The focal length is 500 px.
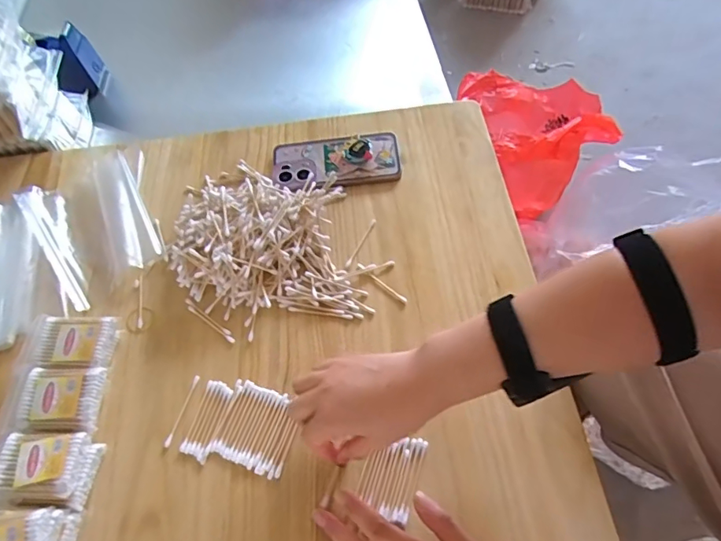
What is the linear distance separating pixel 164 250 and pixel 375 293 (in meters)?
0.253

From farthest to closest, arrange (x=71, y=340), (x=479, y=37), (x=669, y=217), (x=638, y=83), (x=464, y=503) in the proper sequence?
(x=479, y=37)
(x=638, y=83)
(x=669, y=217)
(x=71, y=340)
(x=464, y=503)

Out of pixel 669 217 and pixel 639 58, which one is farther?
pixel 639 58

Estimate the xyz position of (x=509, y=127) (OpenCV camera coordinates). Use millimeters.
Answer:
(366, -350, 1227)

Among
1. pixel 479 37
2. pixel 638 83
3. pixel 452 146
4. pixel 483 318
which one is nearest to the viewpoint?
pixel 483 318

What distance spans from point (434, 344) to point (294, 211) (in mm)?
255

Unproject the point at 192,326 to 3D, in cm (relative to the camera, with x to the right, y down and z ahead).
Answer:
(-18.1, 6.1, 53.8)

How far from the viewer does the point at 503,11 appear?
156.6 centimetres

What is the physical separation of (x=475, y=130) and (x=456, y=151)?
4.1 cm

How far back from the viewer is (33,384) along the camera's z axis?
48.0 cm

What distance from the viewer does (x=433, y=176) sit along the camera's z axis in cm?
62.8

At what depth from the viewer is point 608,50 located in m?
1.459

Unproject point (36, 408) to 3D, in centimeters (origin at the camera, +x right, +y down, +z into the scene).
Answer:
(-30.4, 12.9, 46.9)

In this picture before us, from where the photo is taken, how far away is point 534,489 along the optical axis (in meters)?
0.440

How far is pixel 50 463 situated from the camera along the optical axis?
441 millimetres

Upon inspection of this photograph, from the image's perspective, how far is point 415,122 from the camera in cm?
67.3

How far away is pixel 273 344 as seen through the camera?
20.62 inches

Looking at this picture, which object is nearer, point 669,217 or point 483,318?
point 483,318

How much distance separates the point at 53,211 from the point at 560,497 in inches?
25.33

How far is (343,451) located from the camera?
440 millimetres

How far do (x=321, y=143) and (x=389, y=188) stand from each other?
0.114 m

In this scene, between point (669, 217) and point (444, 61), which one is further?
point (444, 61)

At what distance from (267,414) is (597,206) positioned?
0.660 meters
